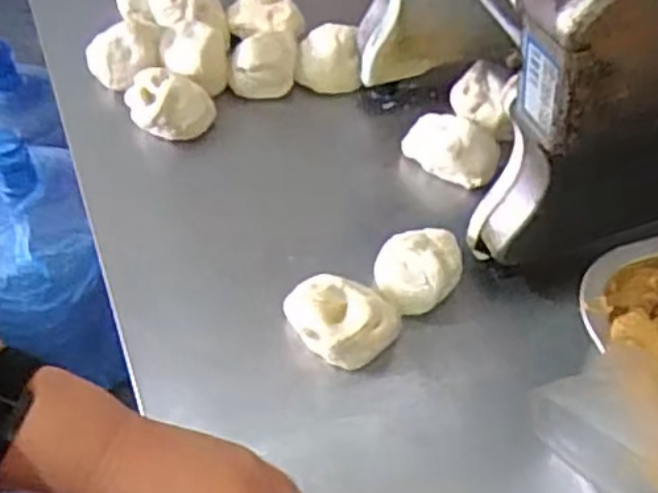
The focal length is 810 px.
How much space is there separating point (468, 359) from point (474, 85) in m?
0.276

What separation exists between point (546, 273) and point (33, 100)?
0.957m

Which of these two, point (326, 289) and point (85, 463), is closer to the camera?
point (85, 463)

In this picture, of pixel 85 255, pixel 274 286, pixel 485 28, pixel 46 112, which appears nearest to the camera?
pixel 485 28

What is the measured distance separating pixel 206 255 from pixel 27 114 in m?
0.639

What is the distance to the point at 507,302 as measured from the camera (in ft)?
2.112

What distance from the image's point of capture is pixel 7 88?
4.397 ft

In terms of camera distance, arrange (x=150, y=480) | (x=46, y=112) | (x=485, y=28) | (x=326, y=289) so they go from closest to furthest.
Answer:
(x=150, y=480), (x=326, y=289), (x=485, y=28), (x=46, y=112)

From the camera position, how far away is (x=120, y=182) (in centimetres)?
83.1

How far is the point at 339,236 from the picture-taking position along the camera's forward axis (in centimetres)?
75.9

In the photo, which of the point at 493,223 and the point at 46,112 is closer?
the point at 493,223

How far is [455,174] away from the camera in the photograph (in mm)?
709

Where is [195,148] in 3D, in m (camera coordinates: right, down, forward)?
(-0.121, -0.089, 0.759)

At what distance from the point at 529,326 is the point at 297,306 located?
7.09 inches

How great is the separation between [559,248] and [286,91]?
299 millimetres

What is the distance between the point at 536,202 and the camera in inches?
22.63

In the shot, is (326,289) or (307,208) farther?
(307,208)

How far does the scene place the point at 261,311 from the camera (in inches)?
32.88

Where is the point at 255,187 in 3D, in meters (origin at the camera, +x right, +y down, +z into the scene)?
(-0.068, -0.053, 0.768)

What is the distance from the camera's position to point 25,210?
1.205 metres

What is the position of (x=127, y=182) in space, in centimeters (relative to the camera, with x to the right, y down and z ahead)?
(-20.0, -6.2, 82.5)

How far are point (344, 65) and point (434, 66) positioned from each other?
85mm

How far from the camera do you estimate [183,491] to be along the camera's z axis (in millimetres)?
364
